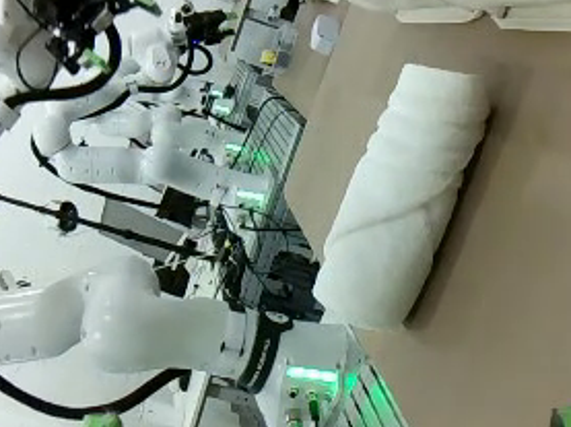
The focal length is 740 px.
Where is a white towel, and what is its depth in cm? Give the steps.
Position in the image: (400, 196)
Edges: (350, 325), (449, 74)
Apparent span = √((449 - 350)² + (325 - 74)²) = 270 px
Real span ≈ 21.1 cm
Distance from the camera = focal length × real span / apparent span = 740 × 21.1 / 270 = 57.8 cm
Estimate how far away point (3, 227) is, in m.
4.425
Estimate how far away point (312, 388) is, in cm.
107.9
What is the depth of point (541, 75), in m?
0.525
